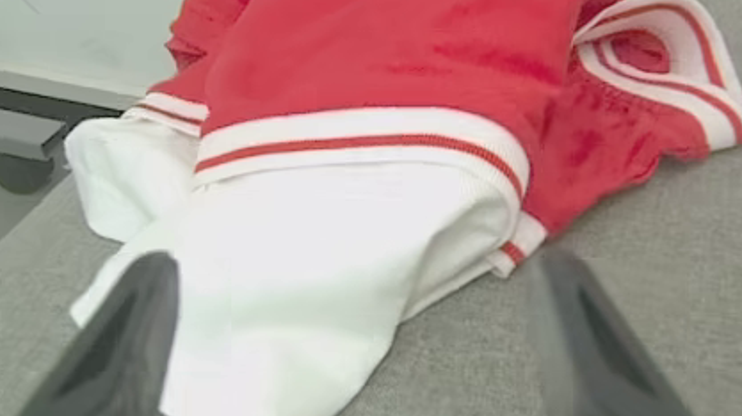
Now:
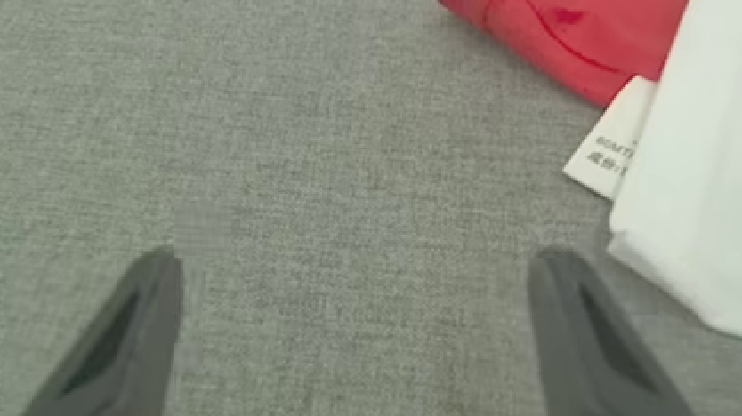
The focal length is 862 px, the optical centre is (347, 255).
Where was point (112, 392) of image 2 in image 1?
on the gripper
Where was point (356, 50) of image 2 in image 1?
out of view
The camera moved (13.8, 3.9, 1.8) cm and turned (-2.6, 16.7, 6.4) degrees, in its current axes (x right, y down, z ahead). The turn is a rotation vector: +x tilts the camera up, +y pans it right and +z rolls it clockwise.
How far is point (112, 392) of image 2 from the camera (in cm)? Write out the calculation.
In image 1: it moves with the camera, so can't triangulate
Depth by eye ≈ 8.5 cm
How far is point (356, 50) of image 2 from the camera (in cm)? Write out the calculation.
In image 1: out of view, so can't triangulate
Depth by eye ≈ 22.7 cm
